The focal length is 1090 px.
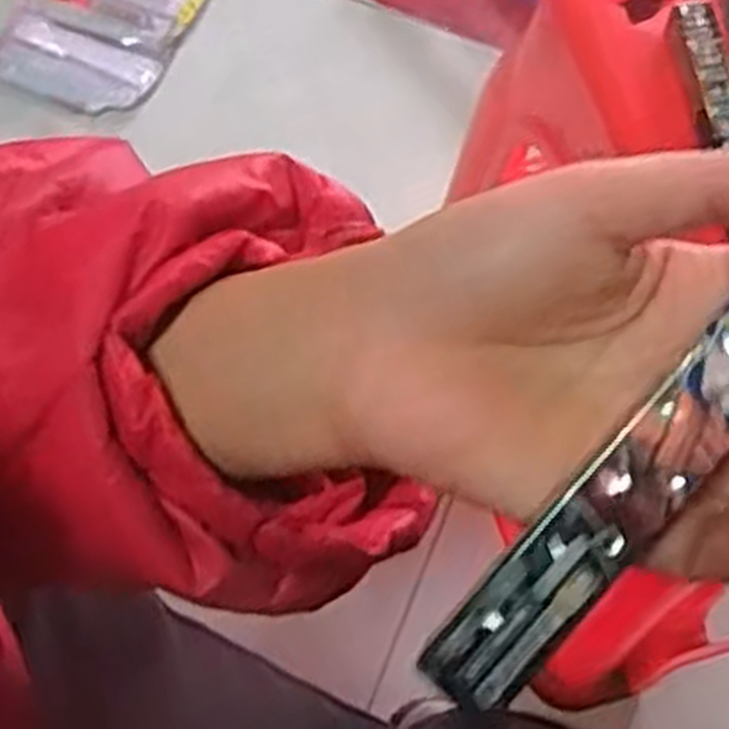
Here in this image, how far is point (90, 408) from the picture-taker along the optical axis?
273 millimetres

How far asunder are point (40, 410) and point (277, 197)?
0.089 metres

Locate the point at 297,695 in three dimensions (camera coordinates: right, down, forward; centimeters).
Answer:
(-2.6, 13.5, 47.6)

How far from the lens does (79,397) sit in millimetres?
273

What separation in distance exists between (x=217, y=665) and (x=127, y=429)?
238 mm

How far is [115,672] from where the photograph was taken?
1.582ft

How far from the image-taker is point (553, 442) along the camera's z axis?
0.244 metres

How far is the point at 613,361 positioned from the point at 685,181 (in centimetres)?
4.7

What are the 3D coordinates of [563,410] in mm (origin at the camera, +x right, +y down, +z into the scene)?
(45, 10, 248)

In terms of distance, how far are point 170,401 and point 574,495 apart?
0.360 feet

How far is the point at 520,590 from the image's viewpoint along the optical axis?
220 mm

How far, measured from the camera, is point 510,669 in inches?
8.62

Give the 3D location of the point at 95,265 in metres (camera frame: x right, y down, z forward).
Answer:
(-0.067, -0.026, 0.280)

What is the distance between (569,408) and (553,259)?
0.115ft

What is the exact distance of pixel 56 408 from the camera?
0.905ft

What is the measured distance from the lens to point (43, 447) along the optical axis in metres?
0.283

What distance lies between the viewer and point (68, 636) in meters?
0.487

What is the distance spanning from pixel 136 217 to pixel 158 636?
255 millimetres
